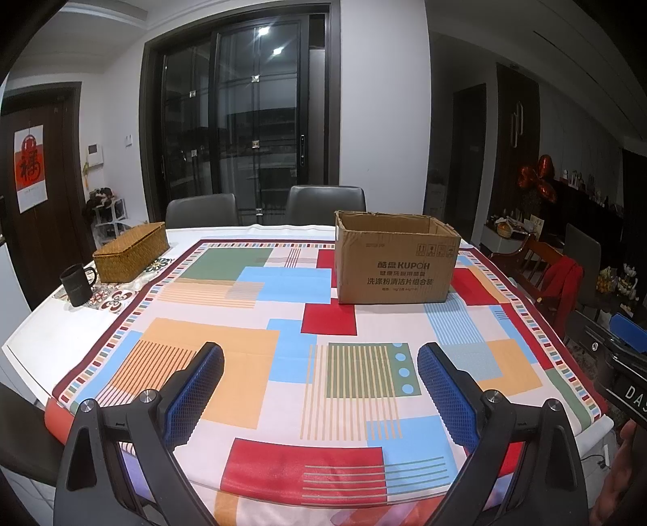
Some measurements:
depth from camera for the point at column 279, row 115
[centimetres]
Roughly 144 centimetres.
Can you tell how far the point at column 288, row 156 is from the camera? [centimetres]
Roughly 159 centimetres.
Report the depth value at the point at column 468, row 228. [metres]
Roughly 2.77 metres.
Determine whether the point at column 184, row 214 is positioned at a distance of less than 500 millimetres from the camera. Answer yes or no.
No.
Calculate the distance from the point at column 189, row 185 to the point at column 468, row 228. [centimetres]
Roughly 315 centimetres.
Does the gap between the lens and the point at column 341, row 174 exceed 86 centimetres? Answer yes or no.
Yes.
